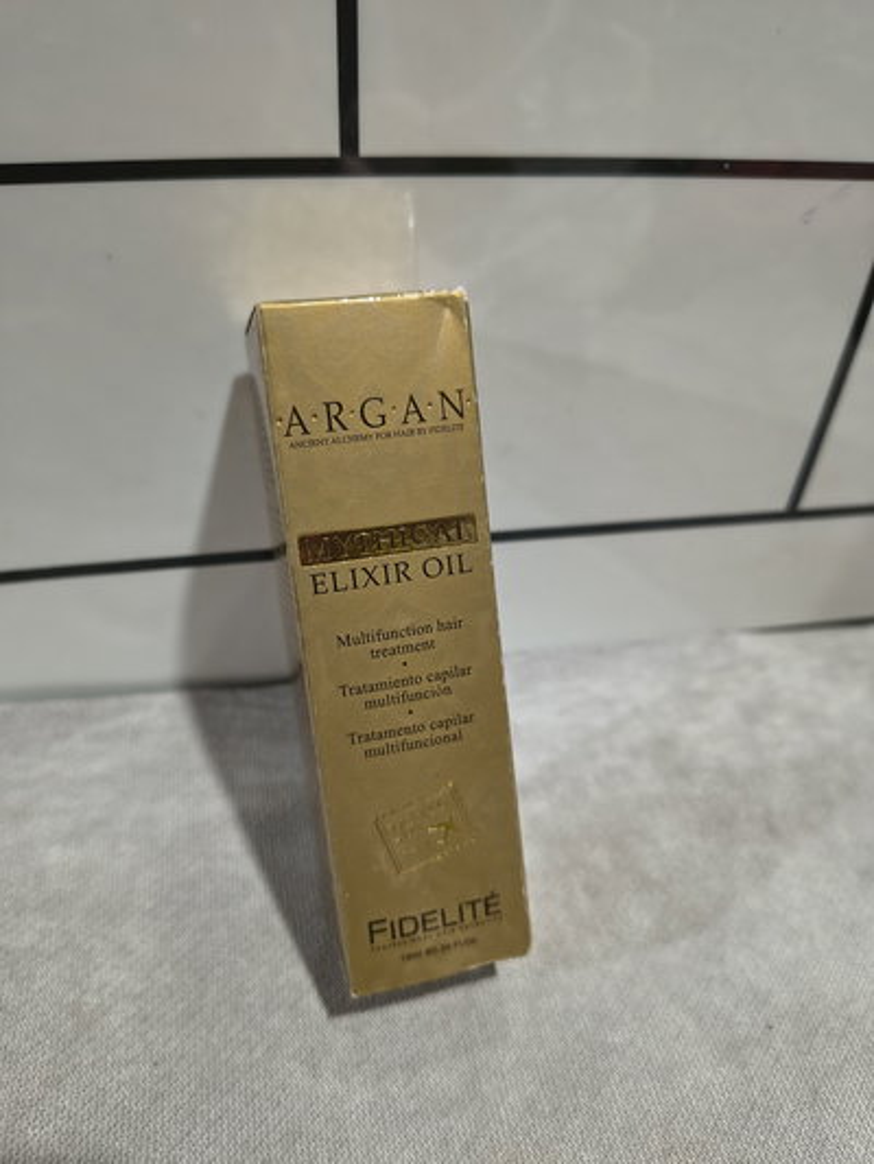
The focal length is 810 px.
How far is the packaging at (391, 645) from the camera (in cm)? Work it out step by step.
Opposite edges: (355, 296), (426, 986)
True size ~ 12.0 cm
Size in the image = sqrt((426 - 355)**2 + (986 - 296)**2) = 694 px
Depth = focal length * true size / size in the image = 810 * 12.0 / 694 = 14.0 cm
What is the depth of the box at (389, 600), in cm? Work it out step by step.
Opposite edges: (349, 298), (429, 986)
True size ~ 11.9 cm
Size in the image = sqrt((429 - 349)**2 + (986 - 298)**2) = 693 px
Depth = focal length * true size / size in the image = 810 * 11.9 / 693 = 13.9 cm
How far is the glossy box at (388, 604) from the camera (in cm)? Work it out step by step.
Opposite edges: (356, 298), (424, 985)
True size ~ 11.9 cm
Size in the image = sqrt((424 - 356)**2 + (985 - 298)**2) = 690 px
Depth = focal length * true size / size in the image = 810 * 11.9 / 690 = 14.0 cm
